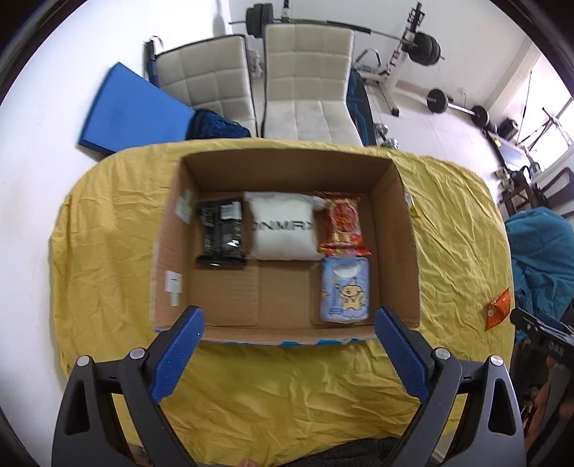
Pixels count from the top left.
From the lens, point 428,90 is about 163 centimeters away.
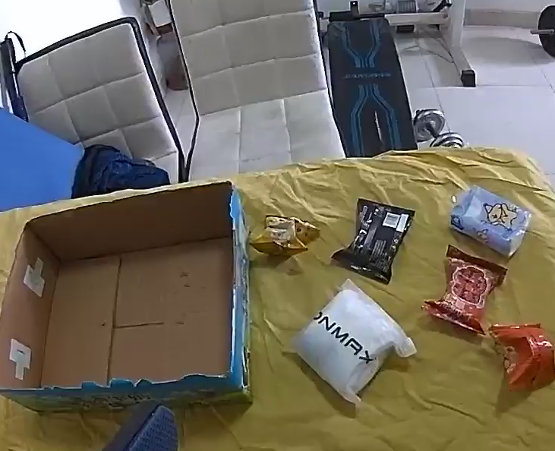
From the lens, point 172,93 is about 222 centimeters away.
